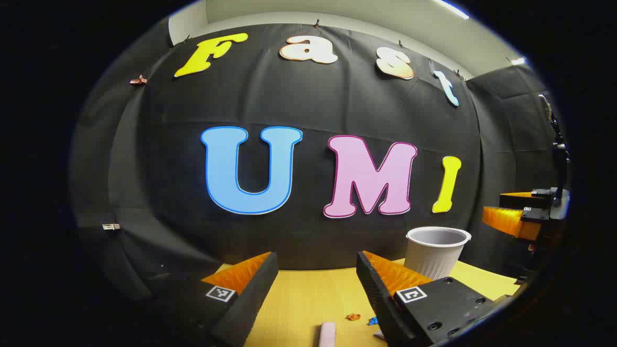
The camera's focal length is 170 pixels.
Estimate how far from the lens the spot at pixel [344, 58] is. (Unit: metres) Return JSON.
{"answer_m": 0.440}
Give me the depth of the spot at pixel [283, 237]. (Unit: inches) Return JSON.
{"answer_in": 19.2}
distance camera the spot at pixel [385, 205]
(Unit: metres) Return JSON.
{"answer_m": 0.495}
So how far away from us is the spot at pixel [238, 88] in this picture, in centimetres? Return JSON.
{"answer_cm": 40.8}
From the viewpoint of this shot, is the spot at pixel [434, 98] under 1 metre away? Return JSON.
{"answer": true}
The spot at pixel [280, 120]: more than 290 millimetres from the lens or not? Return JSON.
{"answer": true}
